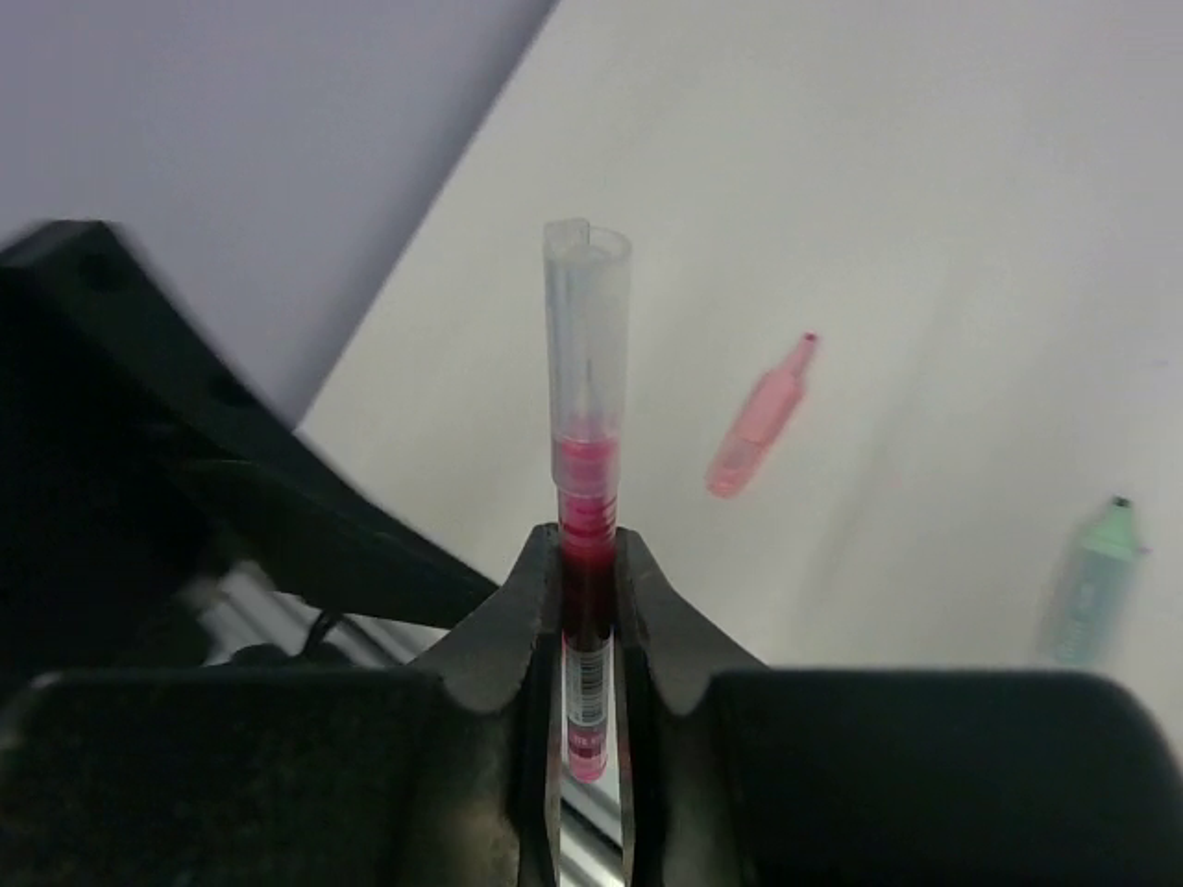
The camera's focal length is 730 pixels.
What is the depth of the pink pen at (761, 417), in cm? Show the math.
Real size ≈ 12.1 cm
Opposite edges: (714, 494), (814, 334)
Size in the image = √((814 - 714)² + (494 - 334)²) = 189 px
Distance = focal length · real size / size in the image = 730 · 12.1 / 189 = 46.7 cm
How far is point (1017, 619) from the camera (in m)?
0.353
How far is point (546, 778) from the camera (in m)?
0.082
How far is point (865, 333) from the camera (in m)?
0.446
